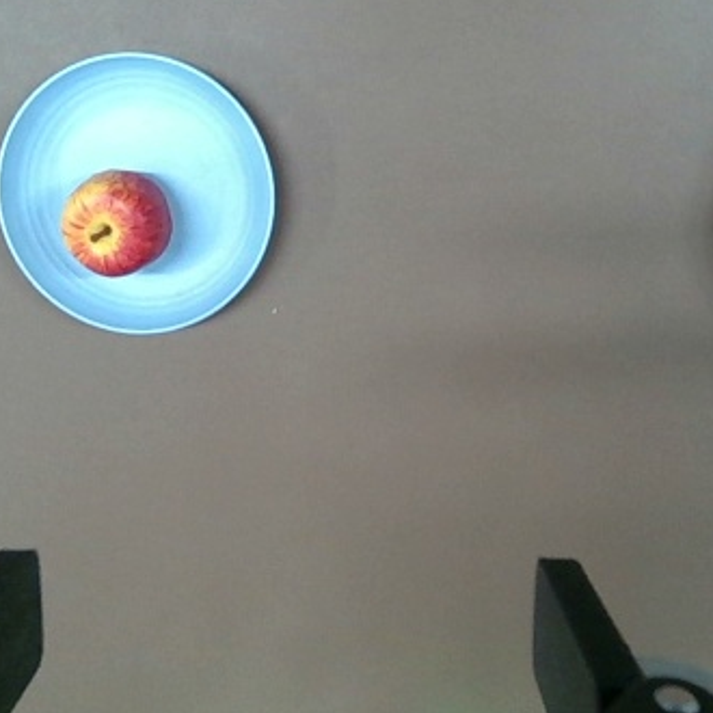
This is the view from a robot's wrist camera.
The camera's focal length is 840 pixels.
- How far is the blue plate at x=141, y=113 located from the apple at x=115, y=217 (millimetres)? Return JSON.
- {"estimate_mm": 93}
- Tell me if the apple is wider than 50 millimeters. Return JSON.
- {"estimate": true}
